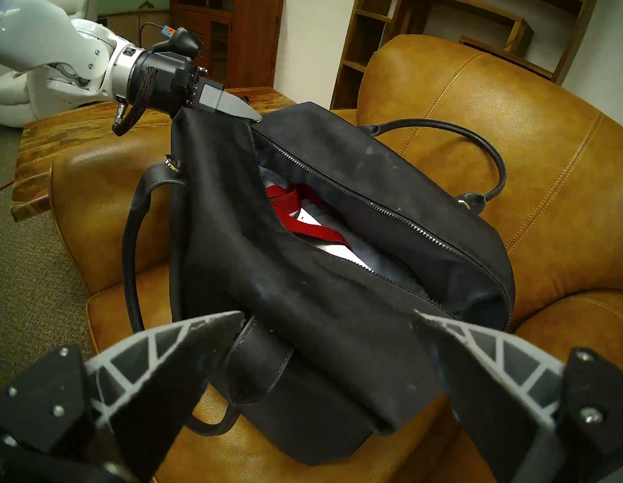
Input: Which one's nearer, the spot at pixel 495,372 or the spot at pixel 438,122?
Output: the spot at pixel 495,372
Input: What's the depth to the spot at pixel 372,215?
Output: 33cm
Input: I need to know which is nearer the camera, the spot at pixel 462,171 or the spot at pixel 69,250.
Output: the spot at pixel 69,250
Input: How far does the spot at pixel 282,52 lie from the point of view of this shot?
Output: 229cm
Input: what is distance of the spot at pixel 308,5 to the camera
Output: 189cm
